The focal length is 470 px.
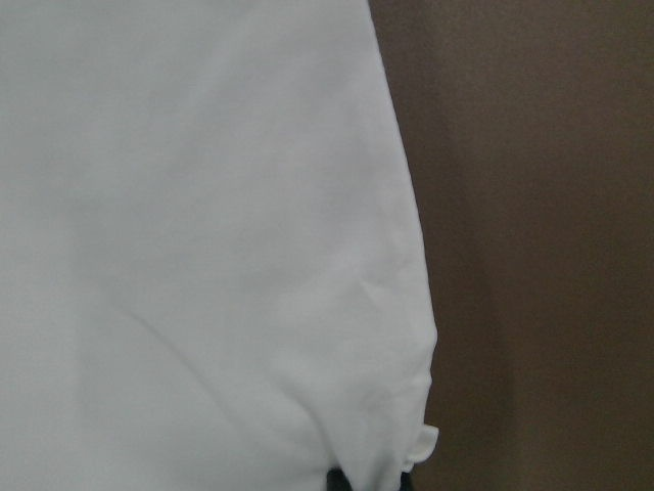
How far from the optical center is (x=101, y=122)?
163mm

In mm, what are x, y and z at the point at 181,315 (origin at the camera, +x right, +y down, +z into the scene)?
(-50, 25, 162)

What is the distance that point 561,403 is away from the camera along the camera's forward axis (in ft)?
0.523

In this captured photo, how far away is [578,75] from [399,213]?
0.250ft

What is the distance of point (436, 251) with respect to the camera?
0.526 ft

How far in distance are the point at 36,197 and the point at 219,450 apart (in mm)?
108

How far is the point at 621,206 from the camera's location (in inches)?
6.21

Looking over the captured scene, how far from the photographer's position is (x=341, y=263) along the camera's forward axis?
155mm

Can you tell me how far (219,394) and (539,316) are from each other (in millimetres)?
110

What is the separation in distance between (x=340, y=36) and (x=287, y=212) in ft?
0.201

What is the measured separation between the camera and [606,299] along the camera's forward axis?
15.9 centimetres

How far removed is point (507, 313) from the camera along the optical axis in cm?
16.0

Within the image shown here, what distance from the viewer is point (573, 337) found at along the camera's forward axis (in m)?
0.159

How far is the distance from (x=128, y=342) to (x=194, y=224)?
47mm

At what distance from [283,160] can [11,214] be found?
0.098 meters

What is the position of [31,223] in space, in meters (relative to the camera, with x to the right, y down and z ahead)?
(-0.105, -0.007, 0.166)

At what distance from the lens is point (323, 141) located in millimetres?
158

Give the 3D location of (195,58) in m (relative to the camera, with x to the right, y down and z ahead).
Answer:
(-0.045, -0.063, 0.160)
